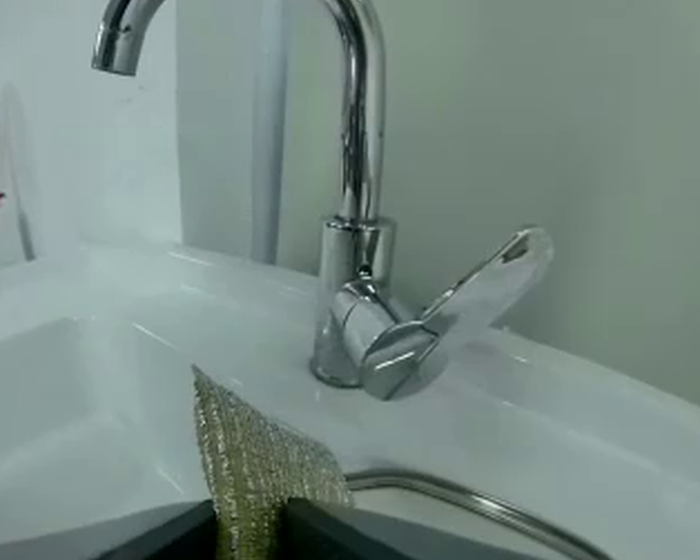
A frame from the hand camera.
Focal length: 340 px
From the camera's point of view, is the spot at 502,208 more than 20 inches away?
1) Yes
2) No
2) No
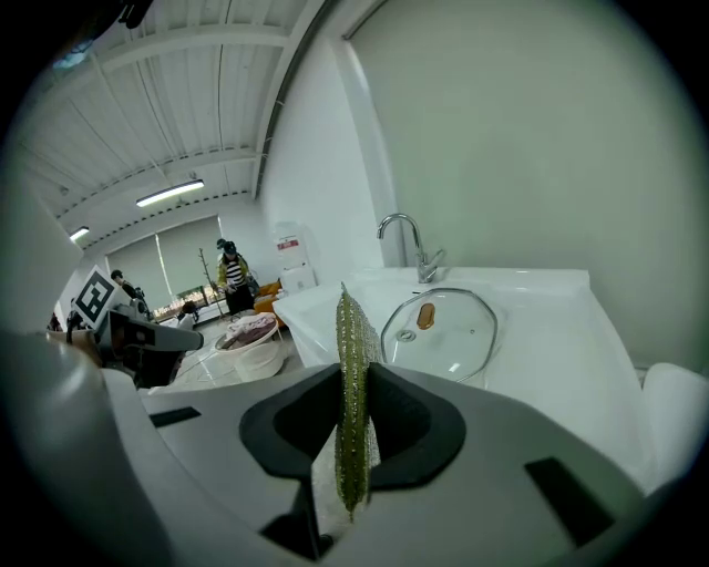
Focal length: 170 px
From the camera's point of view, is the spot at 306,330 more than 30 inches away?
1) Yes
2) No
2) No
